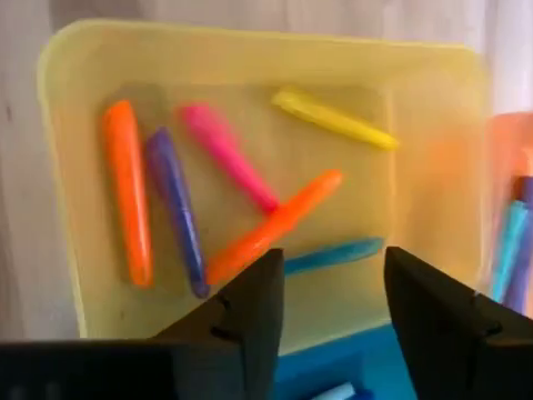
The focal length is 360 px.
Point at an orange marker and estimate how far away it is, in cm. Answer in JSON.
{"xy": [249, 248], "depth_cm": 19.2}
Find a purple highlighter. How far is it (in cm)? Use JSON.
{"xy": [531, 185], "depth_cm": 27.2}
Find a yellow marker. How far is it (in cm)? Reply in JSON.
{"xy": [291, 100], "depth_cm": 19.4}
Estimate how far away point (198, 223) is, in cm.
18.9
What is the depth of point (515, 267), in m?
0.270
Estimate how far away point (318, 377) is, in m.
0.230
